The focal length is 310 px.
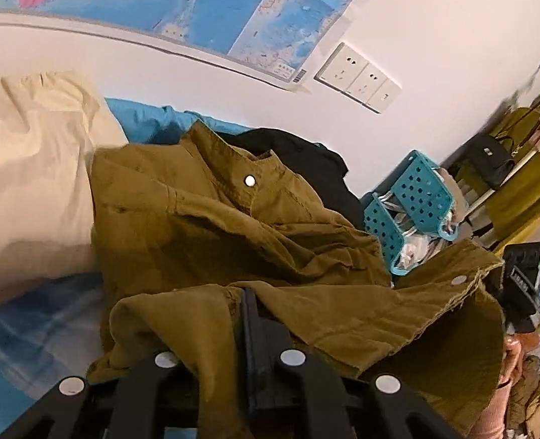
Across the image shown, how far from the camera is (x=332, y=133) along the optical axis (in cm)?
67.7

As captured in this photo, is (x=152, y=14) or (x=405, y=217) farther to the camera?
(x=405, y=217)

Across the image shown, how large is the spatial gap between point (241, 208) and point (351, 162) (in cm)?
52.8

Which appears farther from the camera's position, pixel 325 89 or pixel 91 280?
pixel 325 89

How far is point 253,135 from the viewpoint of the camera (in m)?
0.54

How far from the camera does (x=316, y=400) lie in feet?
0.21

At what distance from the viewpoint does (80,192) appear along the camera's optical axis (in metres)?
0.23

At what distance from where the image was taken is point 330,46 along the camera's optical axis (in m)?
0.46

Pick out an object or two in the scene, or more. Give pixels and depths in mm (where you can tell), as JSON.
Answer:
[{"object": "olive-brown corduroy jacket", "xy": [225, 228], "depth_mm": 293}, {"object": "teal basket", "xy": [410, 202], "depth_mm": 955}, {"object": "clothes rack", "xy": [512, 173]}]

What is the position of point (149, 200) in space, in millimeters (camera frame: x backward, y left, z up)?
(-259, 107, 17)

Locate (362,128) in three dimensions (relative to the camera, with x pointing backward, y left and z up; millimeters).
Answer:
(-706, -230, 217)

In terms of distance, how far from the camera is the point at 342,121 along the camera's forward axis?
0.65 meters

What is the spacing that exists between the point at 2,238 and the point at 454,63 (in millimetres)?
905

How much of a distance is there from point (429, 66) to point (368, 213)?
0.57m

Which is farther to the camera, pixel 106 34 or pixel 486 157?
pixel 486 157

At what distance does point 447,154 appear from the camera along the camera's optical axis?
1.08 m

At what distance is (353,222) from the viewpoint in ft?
1.86

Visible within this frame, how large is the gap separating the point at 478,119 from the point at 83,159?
125.5 cm
